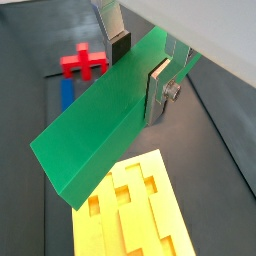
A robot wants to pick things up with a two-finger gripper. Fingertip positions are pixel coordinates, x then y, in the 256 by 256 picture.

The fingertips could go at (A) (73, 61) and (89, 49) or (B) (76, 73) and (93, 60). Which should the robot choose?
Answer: A

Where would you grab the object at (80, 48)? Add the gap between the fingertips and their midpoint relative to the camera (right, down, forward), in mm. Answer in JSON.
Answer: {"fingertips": [[73, 62], [90, 49]], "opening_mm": 77, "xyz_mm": [-149, -193, 545]}

